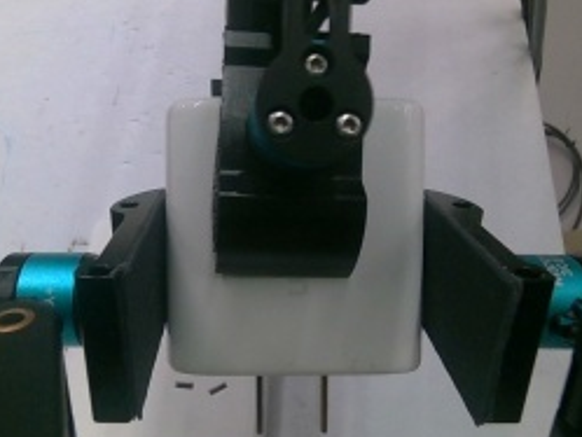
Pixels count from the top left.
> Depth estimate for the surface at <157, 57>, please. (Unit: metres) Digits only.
0.313
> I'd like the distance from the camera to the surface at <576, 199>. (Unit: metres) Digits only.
0.914
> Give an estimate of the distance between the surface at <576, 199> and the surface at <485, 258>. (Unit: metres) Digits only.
0.951
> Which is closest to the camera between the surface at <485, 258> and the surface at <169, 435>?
surface at <485, 258>
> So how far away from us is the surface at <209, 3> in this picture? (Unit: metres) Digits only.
0.326
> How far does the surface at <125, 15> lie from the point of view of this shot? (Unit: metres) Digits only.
0.331
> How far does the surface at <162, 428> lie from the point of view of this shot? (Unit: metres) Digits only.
0.198
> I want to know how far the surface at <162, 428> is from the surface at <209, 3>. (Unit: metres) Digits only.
0.258
